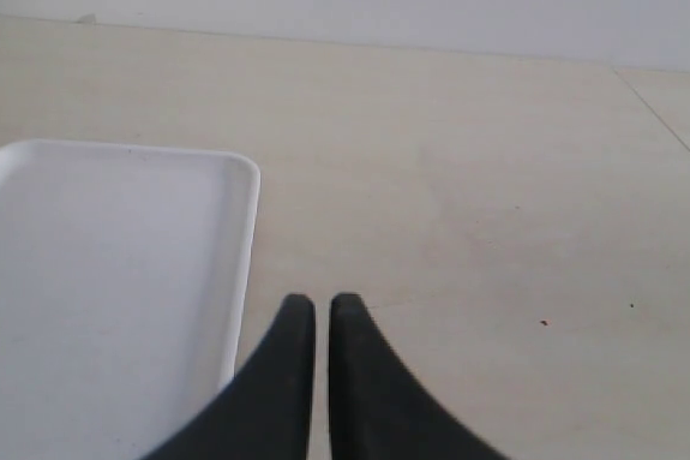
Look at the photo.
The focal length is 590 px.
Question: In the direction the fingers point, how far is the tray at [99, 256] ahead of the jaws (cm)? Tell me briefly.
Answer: Close to 21.3 cm.

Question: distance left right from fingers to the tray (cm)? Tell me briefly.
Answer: From here, 13.4 cm to the left.

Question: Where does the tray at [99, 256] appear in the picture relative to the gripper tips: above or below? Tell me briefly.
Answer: In the picture, the tray at [99, 256] is above the gripper tips.

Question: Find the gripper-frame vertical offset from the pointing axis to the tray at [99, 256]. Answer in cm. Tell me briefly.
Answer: Shift 9.6 cm down.

